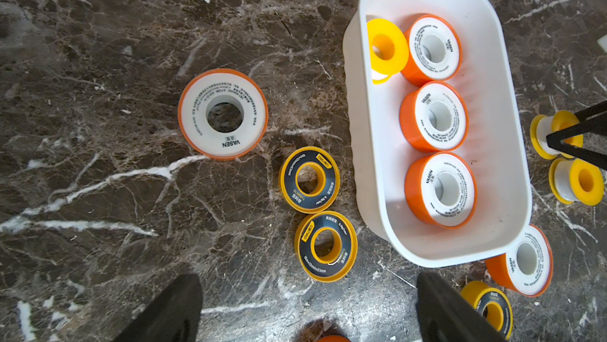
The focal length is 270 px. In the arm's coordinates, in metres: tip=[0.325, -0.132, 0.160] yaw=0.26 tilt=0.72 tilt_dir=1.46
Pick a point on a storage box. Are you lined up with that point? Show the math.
Storage box: pixel (496, 153)
Going straight down, the gripper lands at: (255, 229)
Error right in the image ≈ 0.234 m
Error up in the image ≈ 0.066 m
Image right, in the arm's axes = (cos(yaw), sin(yaw)) = (cos(0.26), sin(0.26)) = (0.966, 0.257)
Image up, in the arm's axes = (-sin(yaw), cos(yaw)) = (-0.257, 0.966)
Move = error right * image right + error up * image up = 0.234 * (0.966, 0.257) + 0.066 * (-0.257, 0.966) = (0.209, 0.124) m
Target = tip + move = (0.325, -0.132) + (0.209, 0.124) = (0.534, -0.008) m
Length of the move = sqrt(0.209^2 + 0.124^2) = 0.243 m
Lined up (within 0.02 m)? 0.243 >= 0.02, so no
